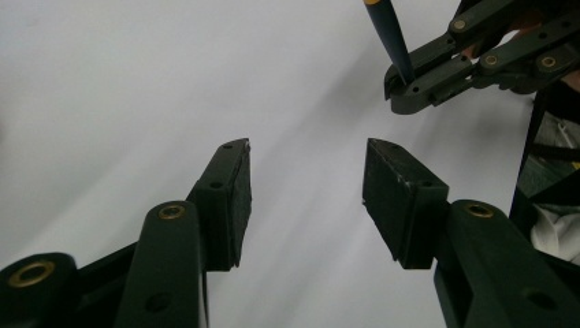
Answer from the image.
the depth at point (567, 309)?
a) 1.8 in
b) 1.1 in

a

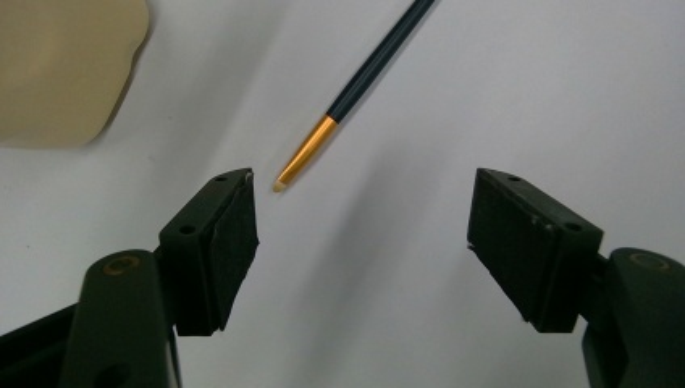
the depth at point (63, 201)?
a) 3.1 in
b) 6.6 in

b

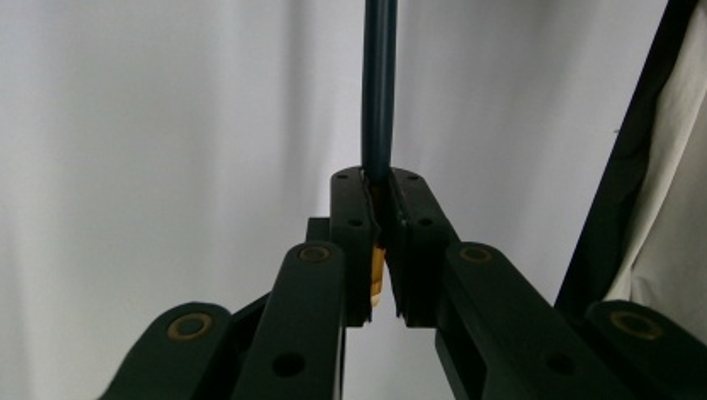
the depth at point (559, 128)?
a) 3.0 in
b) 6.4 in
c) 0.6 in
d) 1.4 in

b

